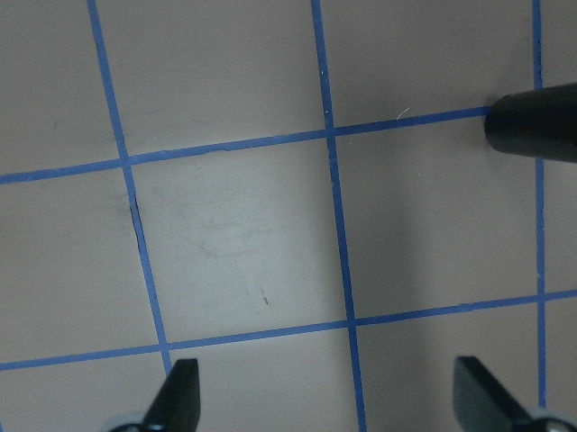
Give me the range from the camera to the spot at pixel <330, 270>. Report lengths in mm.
516
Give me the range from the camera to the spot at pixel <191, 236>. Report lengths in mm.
506
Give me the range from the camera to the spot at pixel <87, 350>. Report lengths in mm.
533
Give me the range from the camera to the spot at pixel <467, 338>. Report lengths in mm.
535
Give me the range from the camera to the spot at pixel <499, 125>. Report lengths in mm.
437
